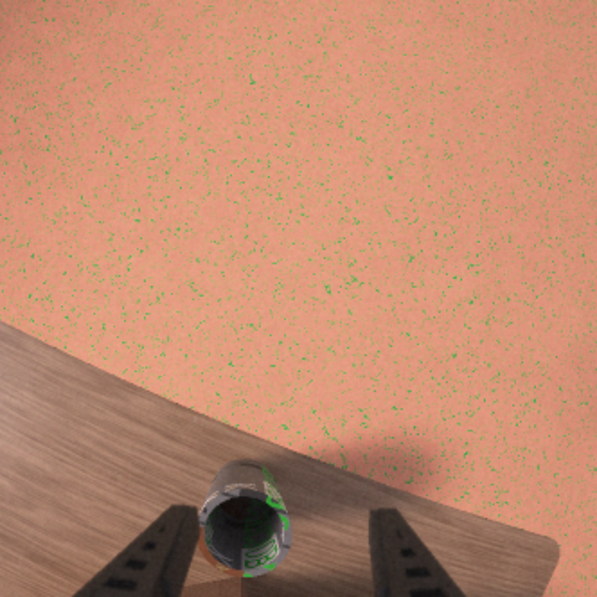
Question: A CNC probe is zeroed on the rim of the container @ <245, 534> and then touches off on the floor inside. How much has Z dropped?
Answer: 63 mm

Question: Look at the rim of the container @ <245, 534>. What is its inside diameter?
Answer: 32 mm

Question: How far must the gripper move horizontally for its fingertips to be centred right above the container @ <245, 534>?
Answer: 35 mm

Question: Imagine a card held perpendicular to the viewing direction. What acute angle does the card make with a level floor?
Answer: 8°

